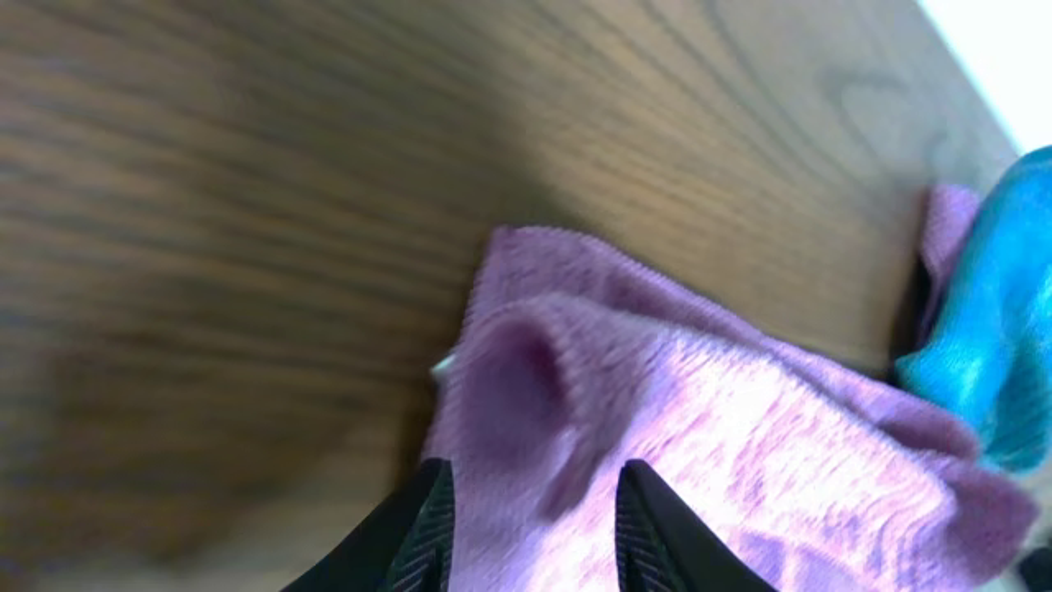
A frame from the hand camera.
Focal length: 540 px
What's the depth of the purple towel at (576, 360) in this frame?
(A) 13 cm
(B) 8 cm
A
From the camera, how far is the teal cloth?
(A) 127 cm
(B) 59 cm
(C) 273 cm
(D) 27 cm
D
